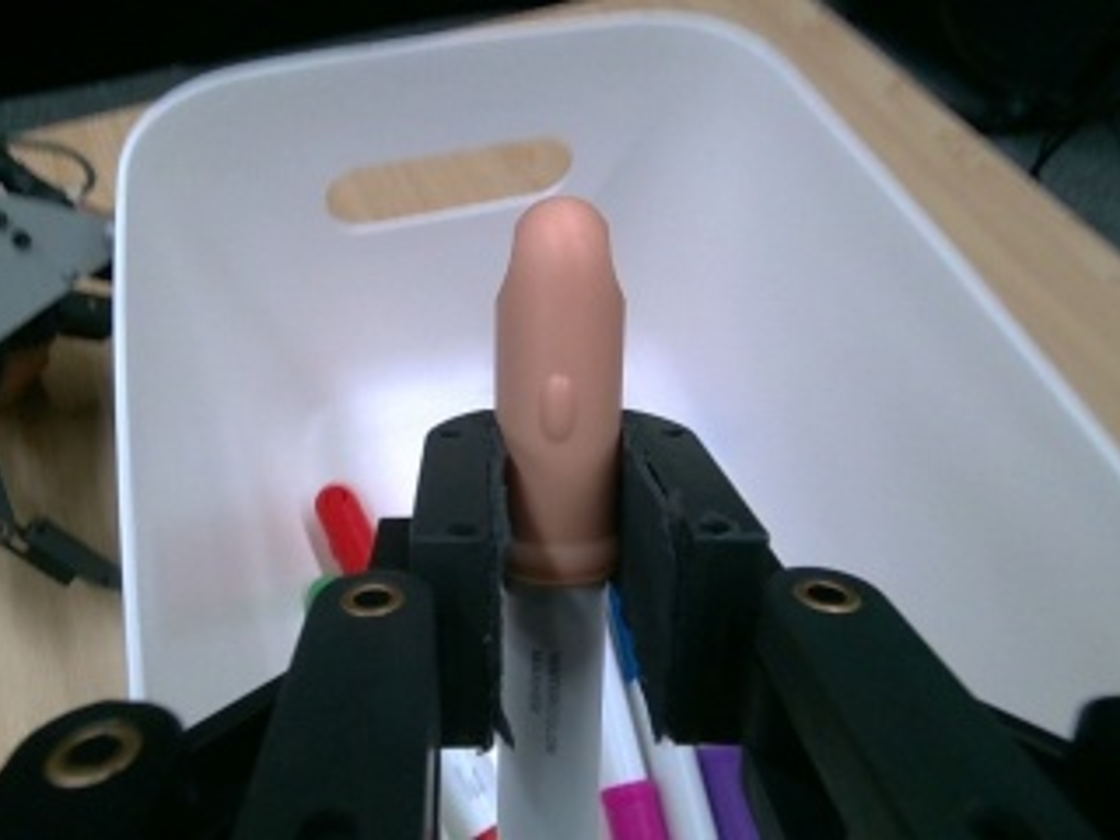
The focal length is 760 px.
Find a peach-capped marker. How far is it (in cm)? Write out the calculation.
Location: (561, 306)
Edges: (498, 390), (621, 390)
Span in the image = 621 − 498 = 123 px
True span ≈ 1.5 cm
Distance = focal length × true span ÷ span in the image = 760 × 1.5 ÷ 123 = 9.3 cm
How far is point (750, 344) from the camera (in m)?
0.258
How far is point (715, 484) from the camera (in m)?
0.081
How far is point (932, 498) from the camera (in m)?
0.194
